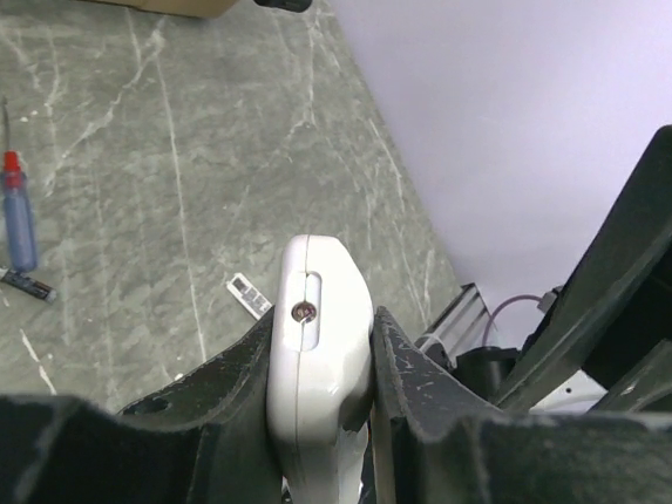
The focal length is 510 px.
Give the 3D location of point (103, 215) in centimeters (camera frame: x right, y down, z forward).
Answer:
(-18.3, -2.9, 40.6)

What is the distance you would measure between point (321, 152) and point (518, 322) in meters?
0.44

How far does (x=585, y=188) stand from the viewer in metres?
0.70

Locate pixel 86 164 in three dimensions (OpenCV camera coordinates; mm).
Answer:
(-198, -69, 408)

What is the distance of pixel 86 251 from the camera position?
0.39m

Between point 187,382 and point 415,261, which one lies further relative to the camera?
point 415,261

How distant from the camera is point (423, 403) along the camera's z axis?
0.08 meters

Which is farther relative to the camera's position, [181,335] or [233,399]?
[181,335]

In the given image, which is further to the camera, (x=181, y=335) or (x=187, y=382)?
(x=181, y=335)

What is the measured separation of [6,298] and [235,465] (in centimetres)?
33.5

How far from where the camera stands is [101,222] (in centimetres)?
40.3

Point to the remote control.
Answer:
(320, 345)

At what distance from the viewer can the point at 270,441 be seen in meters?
0.10

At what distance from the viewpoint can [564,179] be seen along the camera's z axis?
2.351 feet

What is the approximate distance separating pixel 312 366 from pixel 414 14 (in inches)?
30.60

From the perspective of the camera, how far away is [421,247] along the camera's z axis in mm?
766

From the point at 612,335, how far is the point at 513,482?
18.7 cm

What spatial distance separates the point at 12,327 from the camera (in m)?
0.33
